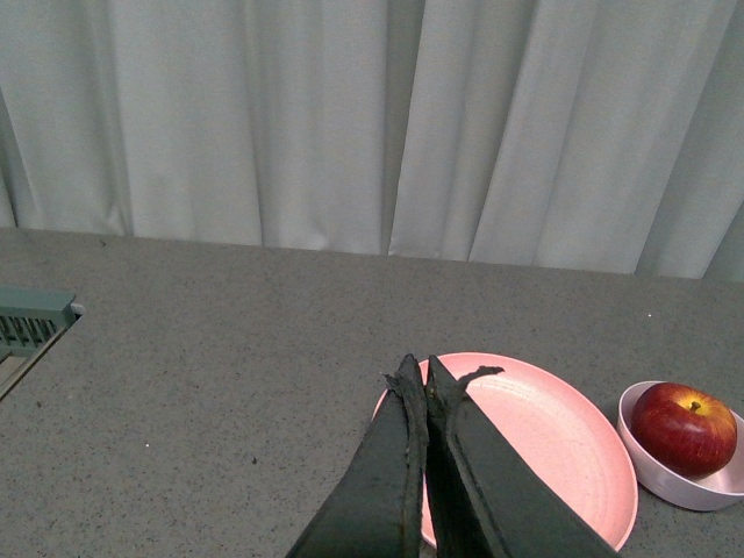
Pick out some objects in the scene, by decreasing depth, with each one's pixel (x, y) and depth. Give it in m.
white curtain: [600, 135], 0.618 m
green dish rack: [30, 320], 0.567 m
pink plate: [565, 440], 0.439 m
light pink bowl: [723, 488], 0.395 m
red apple: [692, 433], 0.381 m

